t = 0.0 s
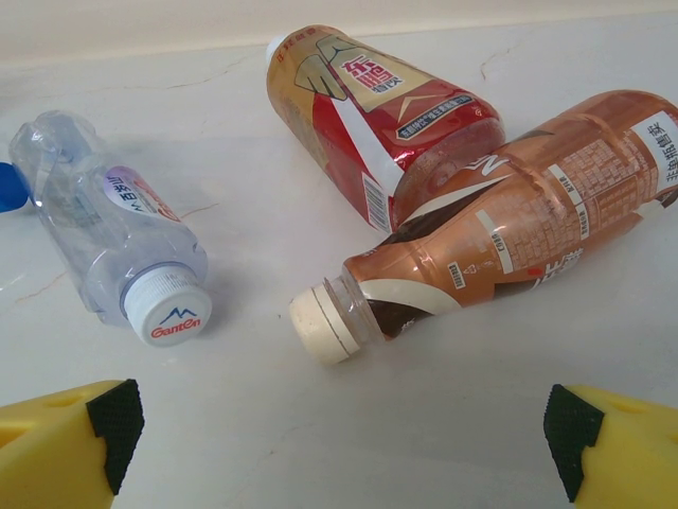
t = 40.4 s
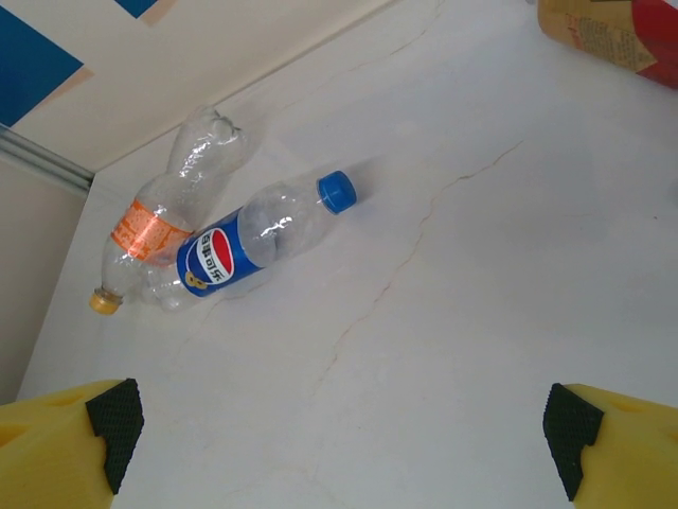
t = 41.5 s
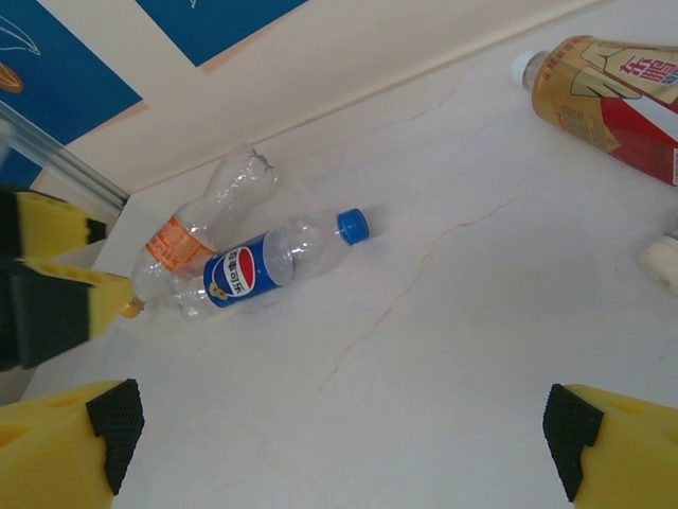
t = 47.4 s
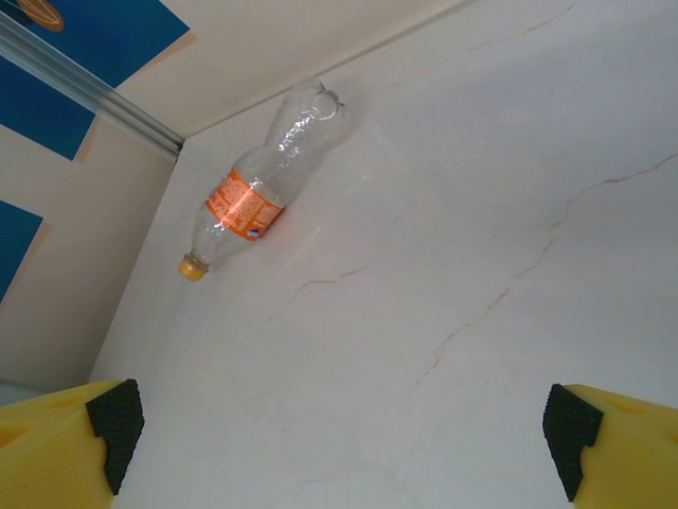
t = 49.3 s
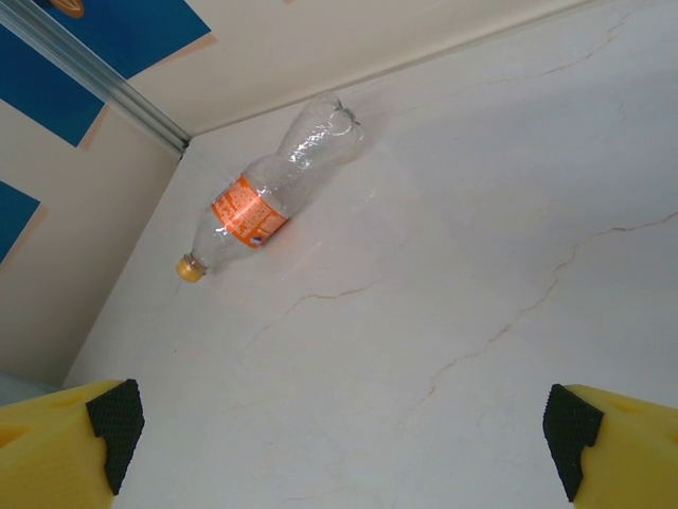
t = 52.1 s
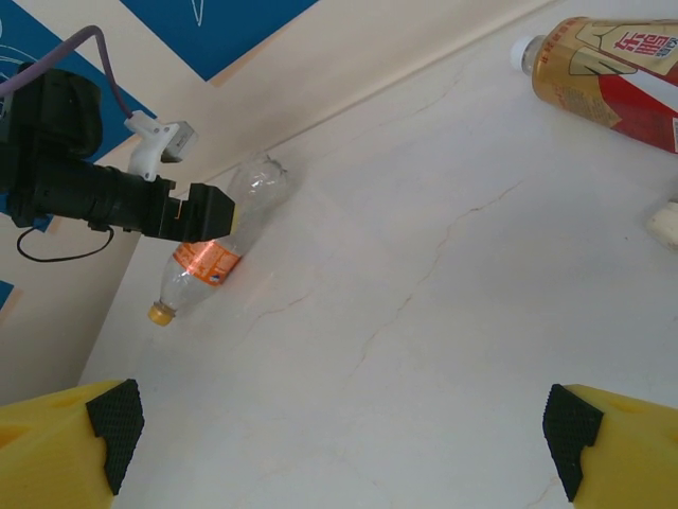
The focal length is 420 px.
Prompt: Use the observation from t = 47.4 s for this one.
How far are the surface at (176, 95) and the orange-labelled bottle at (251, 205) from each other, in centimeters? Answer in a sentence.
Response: Measured point to point, the surface at (176, 95) and the orange-labelled bottle at (251, 205) are 39.2 cm apart.

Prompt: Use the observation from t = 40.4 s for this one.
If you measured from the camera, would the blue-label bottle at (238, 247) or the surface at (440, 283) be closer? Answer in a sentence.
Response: Measured from the camera, the closer of the blue-label bottle at (238, 247) and the surface at (440, 283) is the surface at (440, 283).

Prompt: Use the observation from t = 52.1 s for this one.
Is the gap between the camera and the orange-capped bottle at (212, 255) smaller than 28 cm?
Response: Nope

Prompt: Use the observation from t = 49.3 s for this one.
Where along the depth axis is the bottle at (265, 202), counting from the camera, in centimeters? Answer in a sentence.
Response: Seen from the camera, the bottle at (265, 202) lies at a depth of 42.4 cm.

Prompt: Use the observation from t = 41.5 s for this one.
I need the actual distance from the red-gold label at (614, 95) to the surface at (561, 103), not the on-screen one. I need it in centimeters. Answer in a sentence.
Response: Taking depth into account, the red-gold label at (614, 95) and the surface at (561, 103) are 4.0 cm apart.

